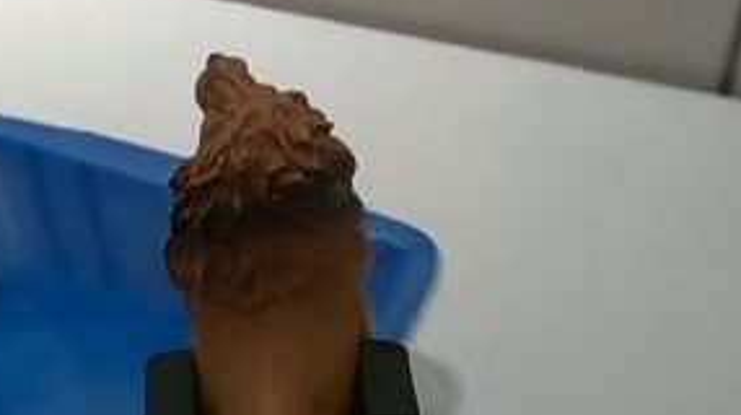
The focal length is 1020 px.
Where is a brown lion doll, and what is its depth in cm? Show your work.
Pixel: (265, 255)
Endpoints: (193, 325), (369, 325)
Size in pixels = 369 - 193 = 176 px
Physical size ~ 2.8 cm
Depth = focal length * physical size / size in pixels = 1020 * 2.8 / 176 = 16.2 cm
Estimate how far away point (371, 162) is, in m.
0.44
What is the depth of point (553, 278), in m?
0.39
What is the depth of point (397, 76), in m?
0.48
